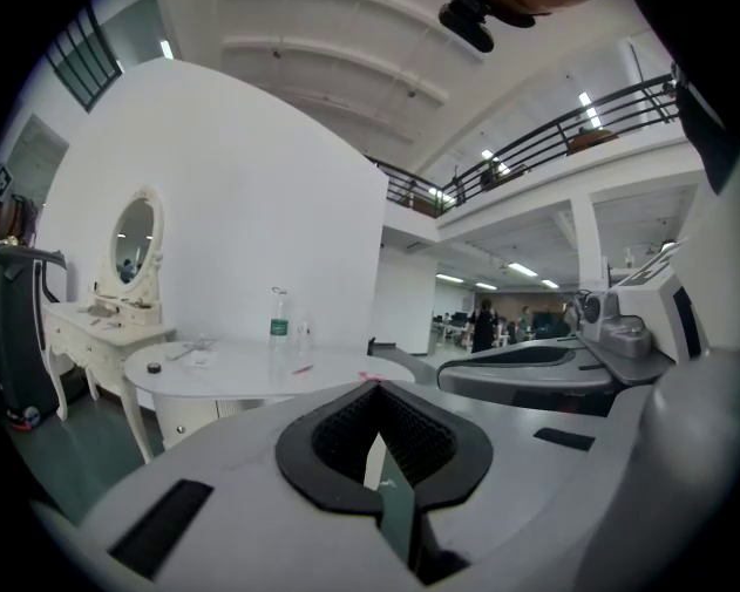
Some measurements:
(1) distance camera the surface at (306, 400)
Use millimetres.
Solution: 77
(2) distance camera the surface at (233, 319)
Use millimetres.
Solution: 820
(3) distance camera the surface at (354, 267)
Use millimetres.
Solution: 1098
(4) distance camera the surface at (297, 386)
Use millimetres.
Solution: 536
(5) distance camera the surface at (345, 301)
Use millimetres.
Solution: 1077
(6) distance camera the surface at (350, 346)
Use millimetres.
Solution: 1092
